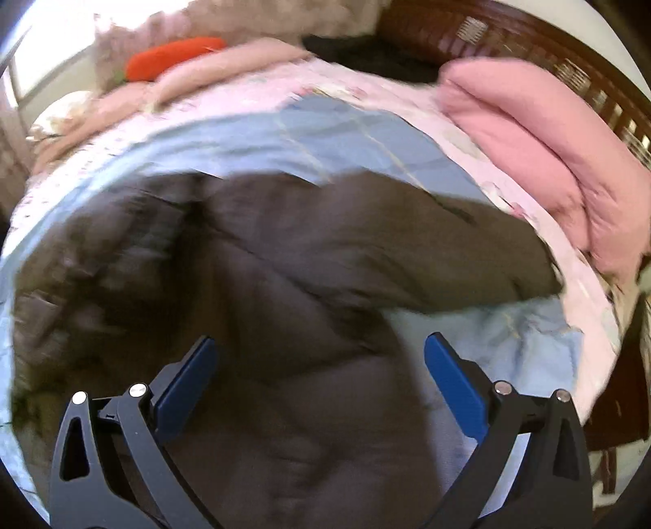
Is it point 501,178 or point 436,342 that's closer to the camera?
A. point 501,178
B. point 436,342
B. point 436,342
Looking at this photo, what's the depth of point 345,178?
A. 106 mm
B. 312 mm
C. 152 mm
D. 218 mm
B. 312 mm
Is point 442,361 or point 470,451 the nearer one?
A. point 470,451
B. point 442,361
B. point 442,361
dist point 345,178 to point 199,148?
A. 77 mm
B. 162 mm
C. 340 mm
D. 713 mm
C. 340 mm
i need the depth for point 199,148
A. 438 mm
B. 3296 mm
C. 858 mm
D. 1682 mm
A. 438 mm
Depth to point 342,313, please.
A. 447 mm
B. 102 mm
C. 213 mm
C. 213 mm
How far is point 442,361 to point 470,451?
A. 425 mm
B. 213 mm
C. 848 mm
B. 213 mm
